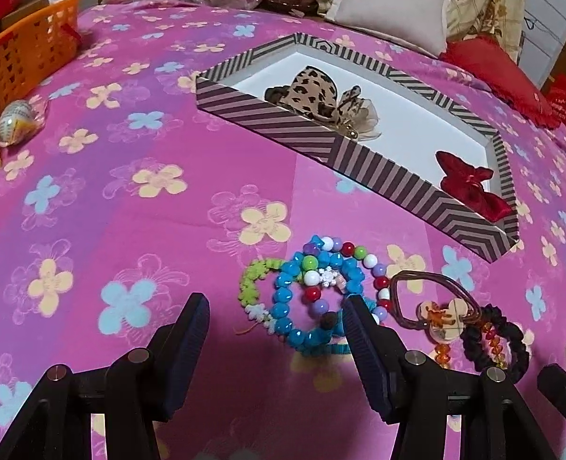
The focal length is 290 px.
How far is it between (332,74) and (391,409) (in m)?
0.396

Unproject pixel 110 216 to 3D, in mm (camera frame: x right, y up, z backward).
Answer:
(-124, 10, -184)

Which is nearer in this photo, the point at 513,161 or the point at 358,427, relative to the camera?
the point at 358,427

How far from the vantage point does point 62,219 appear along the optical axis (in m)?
0.174

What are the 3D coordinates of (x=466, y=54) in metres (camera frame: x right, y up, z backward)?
(0.563, 0.533, -0.634)

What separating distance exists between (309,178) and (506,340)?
21.6 cm

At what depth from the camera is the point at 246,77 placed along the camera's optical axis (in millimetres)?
312

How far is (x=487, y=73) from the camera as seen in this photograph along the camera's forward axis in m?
0.574

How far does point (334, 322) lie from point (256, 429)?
0.240 feet

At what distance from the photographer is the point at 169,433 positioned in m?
0.115

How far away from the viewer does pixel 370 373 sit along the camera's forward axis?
82 mm

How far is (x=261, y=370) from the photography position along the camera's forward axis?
14.5 cm

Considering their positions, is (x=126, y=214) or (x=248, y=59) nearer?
(x=126, y=214)

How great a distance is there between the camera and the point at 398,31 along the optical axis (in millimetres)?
686

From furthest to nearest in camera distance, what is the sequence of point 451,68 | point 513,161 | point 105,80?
1. point 451,68
2. point 513,161
3. point 105,80

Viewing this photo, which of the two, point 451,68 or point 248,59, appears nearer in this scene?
point 248,59

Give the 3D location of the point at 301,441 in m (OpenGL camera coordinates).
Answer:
(0.011, -0.112, -0.125)

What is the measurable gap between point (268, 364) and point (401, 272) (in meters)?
0.112

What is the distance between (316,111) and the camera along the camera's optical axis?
229 millimetres

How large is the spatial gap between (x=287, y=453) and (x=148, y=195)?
194 mm

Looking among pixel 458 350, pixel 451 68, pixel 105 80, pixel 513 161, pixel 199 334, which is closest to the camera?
pixel 199 334

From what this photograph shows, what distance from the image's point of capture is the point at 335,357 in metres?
0.155

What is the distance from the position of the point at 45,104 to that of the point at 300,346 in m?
0.356
